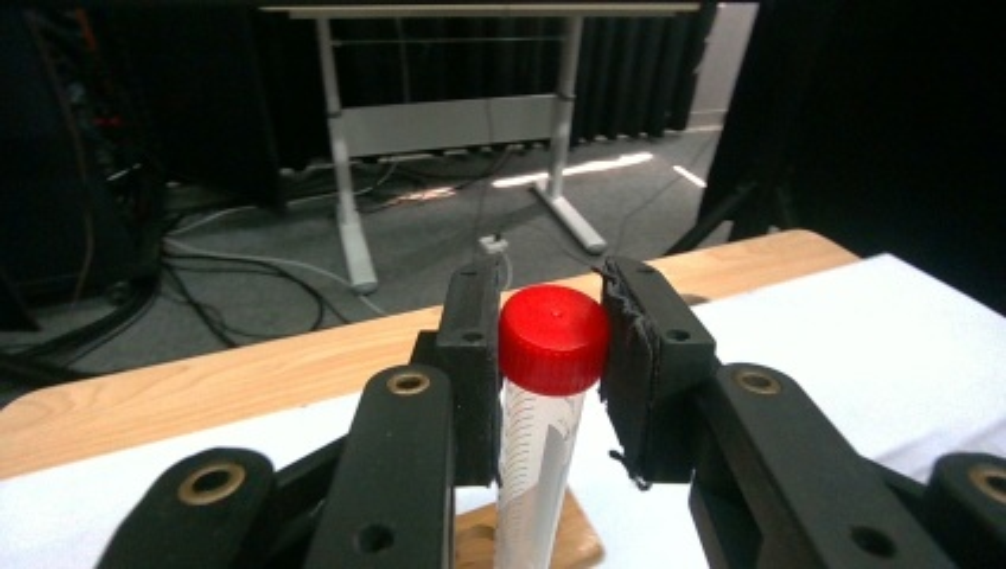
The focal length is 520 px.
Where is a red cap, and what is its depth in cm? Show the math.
Position in the image: (554, 321)
Opposite edges: (547, 395), (559, 286)
Apparent size = √((559 - 547)² + (395 - 286)²) = 110 px
True size ≈ 2.0 cm
Depth = focal length · true size / apparent size = 520 · 2.0 / 110 = 9.5 cm
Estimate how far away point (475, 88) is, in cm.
198.8
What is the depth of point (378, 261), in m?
1.565
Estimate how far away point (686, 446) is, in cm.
7.9
